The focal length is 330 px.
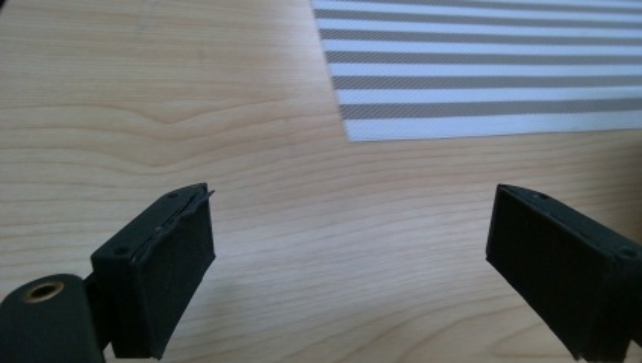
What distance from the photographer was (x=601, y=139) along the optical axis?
0.648ft

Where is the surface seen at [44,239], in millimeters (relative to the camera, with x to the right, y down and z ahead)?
(-104, 22, 123)

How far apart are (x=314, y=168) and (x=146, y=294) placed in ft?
0.337

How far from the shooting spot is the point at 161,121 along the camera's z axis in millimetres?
159

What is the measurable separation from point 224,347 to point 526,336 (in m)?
0.116

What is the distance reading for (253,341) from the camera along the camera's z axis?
11.5 centimetres

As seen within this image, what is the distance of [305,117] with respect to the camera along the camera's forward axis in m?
0.173

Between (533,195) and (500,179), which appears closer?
(533,195)

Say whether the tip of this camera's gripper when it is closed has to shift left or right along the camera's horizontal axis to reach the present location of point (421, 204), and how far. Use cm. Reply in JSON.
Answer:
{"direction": "right", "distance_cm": 3.8}

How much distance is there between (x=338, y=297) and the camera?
127 mm

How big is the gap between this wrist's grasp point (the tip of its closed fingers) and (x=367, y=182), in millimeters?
46

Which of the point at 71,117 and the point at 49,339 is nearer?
the point at 49,339

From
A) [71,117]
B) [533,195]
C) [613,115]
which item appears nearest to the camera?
[533,195]

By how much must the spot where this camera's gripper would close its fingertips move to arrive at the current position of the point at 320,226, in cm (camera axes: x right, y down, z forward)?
(-1.0, 1.2, 2.8)

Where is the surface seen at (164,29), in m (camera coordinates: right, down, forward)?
(-0.093, -0.091, 0.194)

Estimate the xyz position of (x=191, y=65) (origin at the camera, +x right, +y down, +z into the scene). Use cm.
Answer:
(-7.2, -6.4, 18.2)

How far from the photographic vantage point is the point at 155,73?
0.573ft

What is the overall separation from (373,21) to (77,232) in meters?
0.211

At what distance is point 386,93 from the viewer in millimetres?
191

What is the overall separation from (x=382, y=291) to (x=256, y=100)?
0.373 ft

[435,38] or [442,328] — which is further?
[435,38]

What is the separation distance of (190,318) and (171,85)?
11.8cm

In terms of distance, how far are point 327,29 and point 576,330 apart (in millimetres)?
204

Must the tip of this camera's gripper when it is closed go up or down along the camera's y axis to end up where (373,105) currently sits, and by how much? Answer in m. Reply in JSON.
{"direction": "up", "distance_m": 0.050}

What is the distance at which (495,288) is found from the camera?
0.453 ft

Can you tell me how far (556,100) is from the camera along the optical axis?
0.211 meters

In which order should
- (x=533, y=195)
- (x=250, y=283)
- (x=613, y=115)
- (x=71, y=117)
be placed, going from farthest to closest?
(x=613, y=115) → (x=71, y=117) → (x=250, y=283) → (x=533, y=195)
